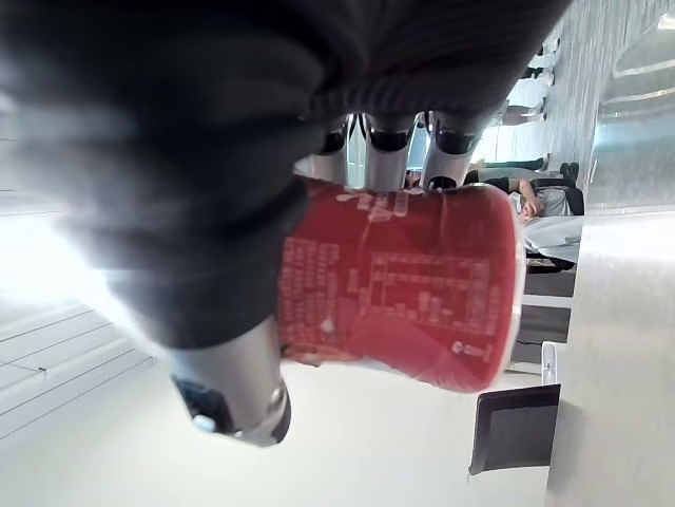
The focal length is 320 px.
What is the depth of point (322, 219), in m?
0.092
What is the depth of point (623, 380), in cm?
30.3
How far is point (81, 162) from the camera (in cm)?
4.7
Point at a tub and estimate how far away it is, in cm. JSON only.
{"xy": [411, 286], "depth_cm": 8.6}
